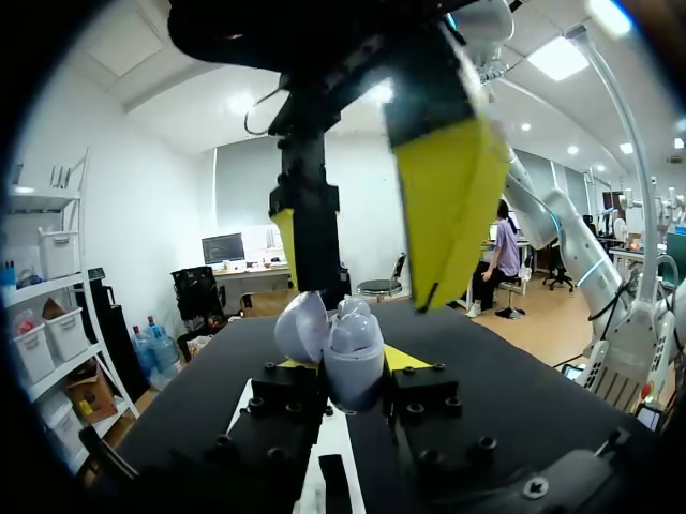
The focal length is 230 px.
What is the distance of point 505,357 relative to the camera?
0.31 m

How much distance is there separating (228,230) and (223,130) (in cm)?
135.0

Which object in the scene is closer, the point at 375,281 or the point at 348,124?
the point at 375,281

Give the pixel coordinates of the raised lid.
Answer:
(301, 327)

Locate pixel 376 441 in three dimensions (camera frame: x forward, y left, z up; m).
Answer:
(0.197, -0.027, -0.207)

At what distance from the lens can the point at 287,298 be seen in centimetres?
133.1

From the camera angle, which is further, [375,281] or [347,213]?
[347,213]

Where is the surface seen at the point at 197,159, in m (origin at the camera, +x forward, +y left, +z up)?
(2.487, 2.289, 1.508)

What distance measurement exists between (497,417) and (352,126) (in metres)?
3.22

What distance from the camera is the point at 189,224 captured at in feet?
7.87

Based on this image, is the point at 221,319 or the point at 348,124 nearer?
the point at 221,319

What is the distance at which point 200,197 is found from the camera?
2.58m

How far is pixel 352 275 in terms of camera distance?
2.94 meters

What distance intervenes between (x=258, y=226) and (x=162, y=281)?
143.3 cm

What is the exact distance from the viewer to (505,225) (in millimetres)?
1797

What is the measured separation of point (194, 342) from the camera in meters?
1.40

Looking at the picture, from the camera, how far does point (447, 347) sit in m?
0.39

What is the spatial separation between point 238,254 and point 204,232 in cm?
74.1
